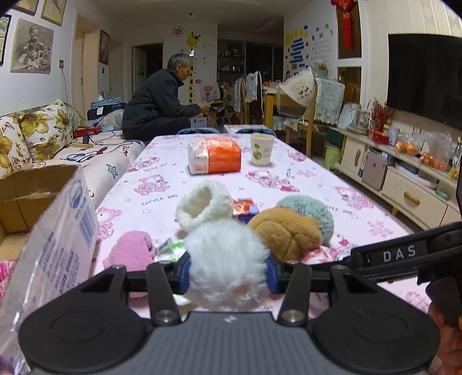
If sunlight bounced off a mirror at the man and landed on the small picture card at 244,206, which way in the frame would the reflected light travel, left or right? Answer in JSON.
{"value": "right"}
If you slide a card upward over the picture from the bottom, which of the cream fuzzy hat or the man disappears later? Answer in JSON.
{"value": "the man"}
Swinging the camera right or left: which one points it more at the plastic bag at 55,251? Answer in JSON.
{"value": "left"}
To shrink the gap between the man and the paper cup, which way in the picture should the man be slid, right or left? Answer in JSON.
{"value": "right"}
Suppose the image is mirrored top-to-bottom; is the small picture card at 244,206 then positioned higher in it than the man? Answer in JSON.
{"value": "yes"}
